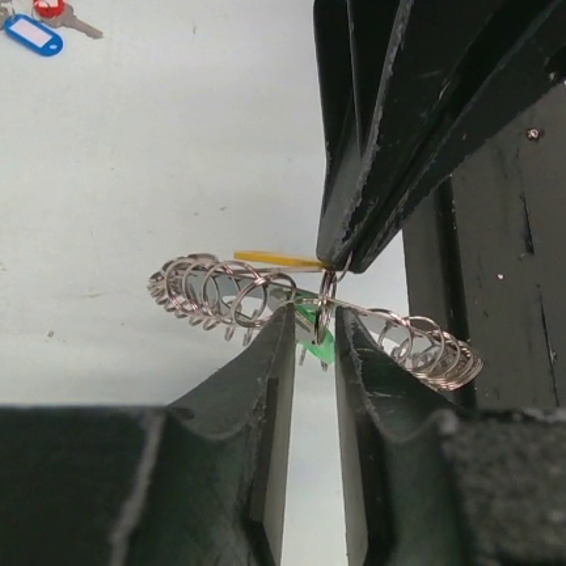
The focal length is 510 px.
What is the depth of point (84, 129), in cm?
39.0
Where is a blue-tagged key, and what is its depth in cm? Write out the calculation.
Pixel: (24, 29)
Edge pixels: (7, 20), (61, 50)
Apparent size = √((61 − 7)² + (50 − 20)²) = 62 px
Physical size ≈ 4.9 cm
Depth = focal length × physical size ÷ apparent size = 510 × 4.9 ÷ 62 = 40.3 cm
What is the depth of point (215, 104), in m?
0.410
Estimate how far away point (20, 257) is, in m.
0.354
